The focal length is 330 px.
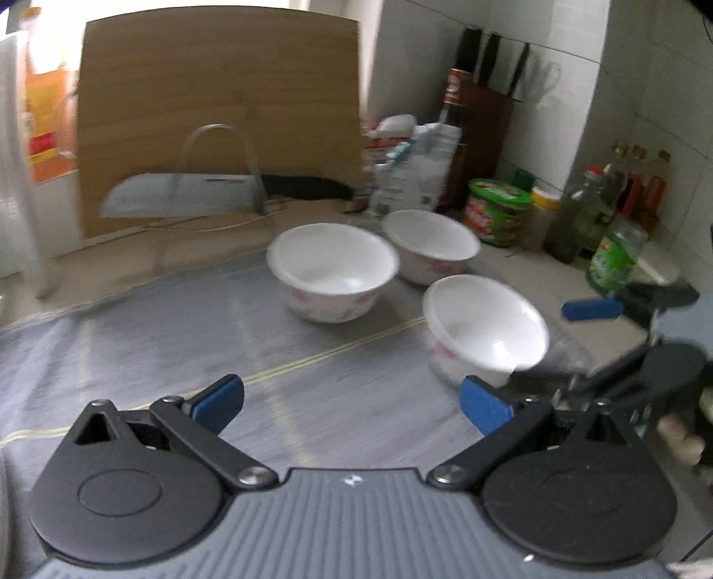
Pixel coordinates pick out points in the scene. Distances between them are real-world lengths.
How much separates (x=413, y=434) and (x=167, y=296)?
0.26 metres

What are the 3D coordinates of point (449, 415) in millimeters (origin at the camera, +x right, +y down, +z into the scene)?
(74, 91, 238)

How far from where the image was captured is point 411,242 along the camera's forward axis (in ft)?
1.32

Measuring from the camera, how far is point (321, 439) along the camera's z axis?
211 millimetres

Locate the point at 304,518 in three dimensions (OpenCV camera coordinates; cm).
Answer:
(-0.9, 3.8, 4.8)

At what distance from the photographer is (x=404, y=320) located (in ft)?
1.04

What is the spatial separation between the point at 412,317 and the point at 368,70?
38.9cm

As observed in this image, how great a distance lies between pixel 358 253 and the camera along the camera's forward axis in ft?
1.09

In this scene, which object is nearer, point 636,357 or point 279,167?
point 636,357

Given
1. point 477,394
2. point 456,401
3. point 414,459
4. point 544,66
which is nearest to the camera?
point 477,394

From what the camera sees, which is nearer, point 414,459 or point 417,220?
point 414,459

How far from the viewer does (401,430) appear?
0.22 metres

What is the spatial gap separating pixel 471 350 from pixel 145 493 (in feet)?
0.93

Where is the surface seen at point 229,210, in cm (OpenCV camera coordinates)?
(-13.7, -9.6, 34.0)

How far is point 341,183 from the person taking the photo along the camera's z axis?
1.292 ft

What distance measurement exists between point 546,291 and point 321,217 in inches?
13.10

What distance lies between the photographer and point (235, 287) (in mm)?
316

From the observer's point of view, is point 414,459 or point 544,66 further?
point 544,66

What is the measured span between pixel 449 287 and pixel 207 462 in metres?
0.25

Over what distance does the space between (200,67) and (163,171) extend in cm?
12.3

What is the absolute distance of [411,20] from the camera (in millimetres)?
389

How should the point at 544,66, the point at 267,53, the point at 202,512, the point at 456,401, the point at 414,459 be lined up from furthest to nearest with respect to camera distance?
the point at 544,66
the point at 267,53
the point at 456,401
the point at 414,459
the point at 202,512

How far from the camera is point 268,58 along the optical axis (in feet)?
0.98
